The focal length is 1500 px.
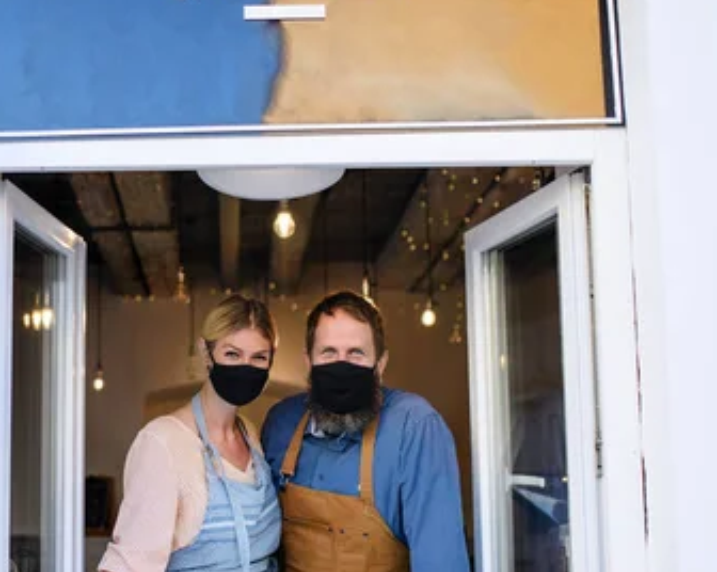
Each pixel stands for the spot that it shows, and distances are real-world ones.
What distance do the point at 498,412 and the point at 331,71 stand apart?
4.17 feet

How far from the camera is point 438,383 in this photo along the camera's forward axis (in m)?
11.2

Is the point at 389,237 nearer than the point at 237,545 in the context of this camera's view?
No

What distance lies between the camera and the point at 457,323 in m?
11.1

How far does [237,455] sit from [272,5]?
5.01 feet

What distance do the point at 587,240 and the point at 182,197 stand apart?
5.37 metres

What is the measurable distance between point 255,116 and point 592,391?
1.05 metres

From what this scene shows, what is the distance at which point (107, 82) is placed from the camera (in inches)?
140

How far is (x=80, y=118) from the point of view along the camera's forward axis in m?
3.52

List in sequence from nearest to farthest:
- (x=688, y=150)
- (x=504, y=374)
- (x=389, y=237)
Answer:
1. (x=688, y=150)
2. (x=504, y=374)
3. (x=389, y=237)

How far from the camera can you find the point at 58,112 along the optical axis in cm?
352

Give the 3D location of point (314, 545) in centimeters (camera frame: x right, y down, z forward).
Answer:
(-14, 80, 464)

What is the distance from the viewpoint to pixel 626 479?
3.46 m

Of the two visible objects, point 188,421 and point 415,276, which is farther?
point 415,276

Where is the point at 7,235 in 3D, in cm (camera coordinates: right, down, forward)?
(-85, -12, 363)

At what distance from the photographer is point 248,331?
4.54m

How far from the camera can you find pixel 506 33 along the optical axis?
11.8 feet

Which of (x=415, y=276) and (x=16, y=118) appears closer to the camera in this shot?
(x=16, y=118)

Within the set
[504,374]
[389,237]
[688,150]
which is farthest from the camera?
[389,237]

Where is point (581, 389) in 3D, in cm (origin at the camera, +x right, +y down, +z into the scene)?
(54, 25, 368)

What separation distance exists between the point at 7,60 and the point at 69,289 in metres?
1.01

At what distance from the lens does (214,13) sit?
3.59 m

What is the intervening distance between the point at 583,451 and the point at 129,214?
4997 millimetres
